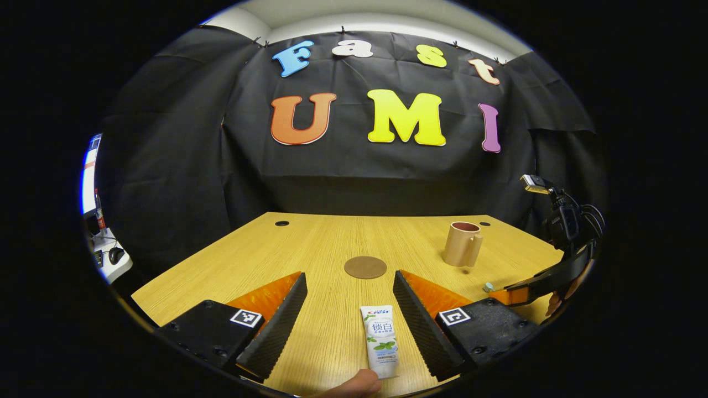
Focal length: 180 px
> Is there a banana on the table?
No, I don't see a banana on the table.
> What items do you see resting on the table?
A mug, a round coaster and a white tube.
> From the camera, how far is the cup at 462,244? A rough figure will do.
Approx. 29 centimeters
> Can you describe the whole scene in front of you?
I'm looking through a wide, round view at a light wooden table with a mug, a round brown coaster and a white tube on it, and my gripper's two jaws reach in from the bottom. A person's finger is near the tube. Behind the table hangs a black cloth decorated with big colourful letters spelling 'Fast UMI'.
